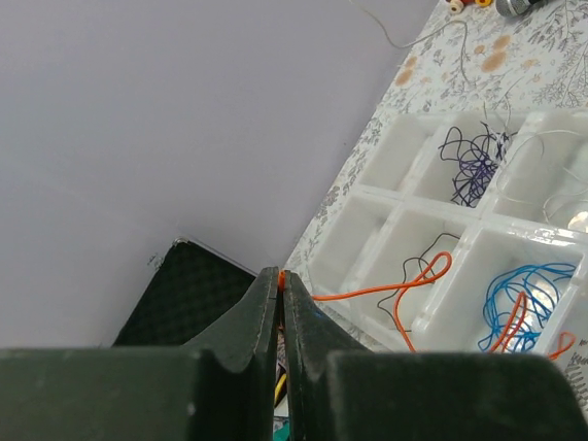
Operator: If I'm looking through this camera, how far away is point (179, 193)?
Robot: That's 28.4 inches.
Operator: Is the distance from the camera to point (489, 76) greater than the distance to point (325, 99)? Write 1 for yes and 0 for no.
Robot: 0
Operator: Out of point (213, 90) and point (438, 12), which one is the farther away?
Robot: Point (438, 12) is the more distant one.
Operator: What is the distance between the camera and point (122, 7)?
Robot: I'd say 24.8 inches.
